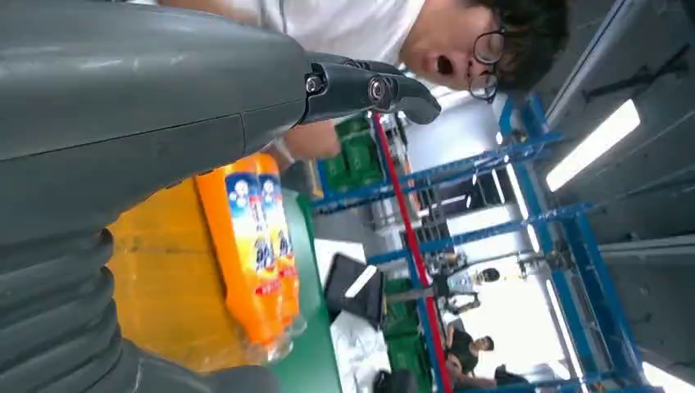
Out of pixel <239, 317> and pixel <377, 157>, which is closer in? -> pixel <239, 317>
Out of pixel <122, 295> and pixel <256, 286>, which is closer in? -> pixel <122, 295>
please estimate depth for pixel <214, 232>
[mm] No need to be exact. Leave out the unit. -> 458
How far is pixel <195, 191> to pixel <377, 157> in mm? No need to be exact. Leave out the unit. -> 2296
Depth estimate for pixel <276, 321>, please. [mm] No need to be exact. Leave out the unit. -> 486
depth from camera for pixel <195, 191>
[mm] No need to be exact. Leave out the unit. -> 483
